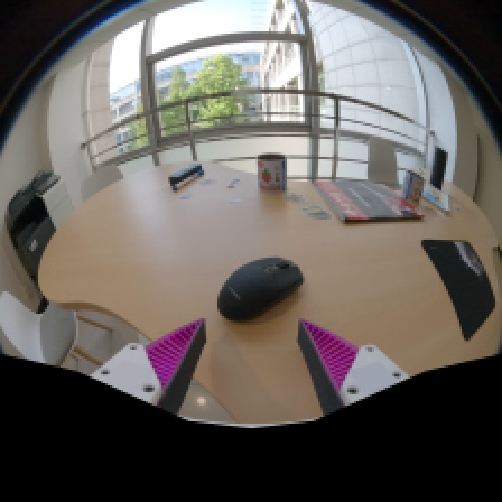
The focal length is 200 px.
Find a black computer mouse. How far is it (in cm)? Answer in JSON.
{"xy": [258, 285], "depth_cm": 21.2}
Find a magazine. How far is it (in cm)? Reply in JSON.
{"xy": [359, 200], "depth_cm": 40.7}
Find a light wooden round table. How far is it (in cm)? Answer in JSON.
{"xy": [157, 247], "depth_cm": 33.1}
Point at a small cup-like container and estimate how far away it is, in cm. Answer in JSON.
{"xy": [272, 171], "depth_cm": 42.4}
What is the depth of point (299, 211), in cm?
38.5
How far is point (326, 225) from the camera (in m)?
0.345
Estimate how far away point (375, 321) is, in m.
0.192
